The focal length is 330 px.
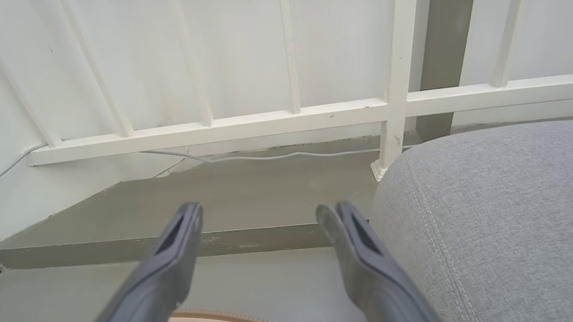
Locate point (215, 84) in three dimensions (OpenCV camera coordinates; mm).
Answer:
(-201, -217, 933)

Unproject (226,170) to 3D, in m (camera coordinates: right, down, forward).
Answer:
(-0.165, 0.027, 0.901)

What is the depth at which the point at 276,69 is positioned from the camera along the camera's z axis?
0.915 metres

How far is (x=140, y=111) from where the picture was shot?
93.6 centimetres

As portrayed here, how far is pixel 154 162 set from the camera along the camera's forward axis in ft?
3.279

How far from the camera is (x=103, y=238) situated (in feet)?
2.379

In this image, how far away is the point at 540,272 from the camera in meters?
0.239

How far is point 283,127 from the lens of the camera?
0.709 metres

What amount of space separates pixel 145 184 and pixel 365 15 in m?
0.734

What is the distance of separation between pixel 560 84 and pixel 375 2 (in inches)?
16.77

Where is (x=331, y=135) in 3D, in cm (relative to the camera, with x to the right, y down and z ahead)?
(13.0, -7.2, 96.4)

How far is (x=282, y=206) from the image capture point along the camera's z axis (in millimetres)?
741

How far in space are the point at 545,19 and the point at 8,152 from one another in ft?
4.283

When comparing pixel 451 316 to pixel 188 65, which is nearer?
pixel 451 316

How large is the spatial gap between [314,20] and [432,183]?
0.630 m

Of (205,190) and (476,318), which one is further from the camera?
(205,190)

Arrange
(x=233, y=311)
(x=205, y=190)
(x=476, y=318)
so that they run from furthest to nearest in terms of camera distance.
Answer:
(x=205, y=190), (x=233, y=311), (x=476, y=318)

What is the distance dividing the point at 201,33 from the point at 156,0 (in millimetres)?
130

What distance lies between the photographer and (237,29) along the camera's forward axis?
33.88 inches

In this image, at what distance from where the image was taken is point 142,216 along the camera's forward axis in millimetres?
772

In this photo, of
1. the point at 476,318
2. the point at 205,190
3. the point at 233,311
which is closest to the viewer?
the point at 476,318

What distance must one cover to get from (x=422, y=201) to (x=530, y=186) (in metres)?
0.092
